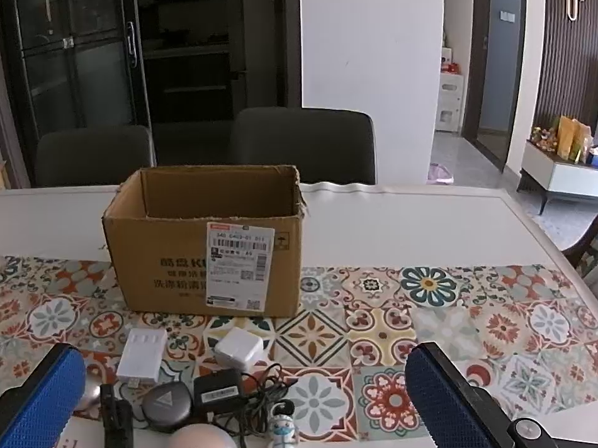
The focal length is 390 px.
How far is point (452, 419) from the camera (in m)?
0.077
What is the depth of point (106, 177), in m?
0.931
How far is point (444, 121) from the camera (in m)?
3.352
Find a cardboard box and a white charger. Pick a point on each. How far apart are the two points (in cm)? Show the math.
Cardboard box: at (163, 223), depth ≈ 42.1 cm
White charger: at (240, 348), depth ≈ 42.5 cm
Difference in the image plane ≈ 16.3 cm
Depth difference = 42.5 - 42.1 = 0.4 cm
Straight-line distance = sqrt(difference in the image plane^2 + depth difference^2) = sqrt(16.3^2 + 0.4^2) = 16.3 cm
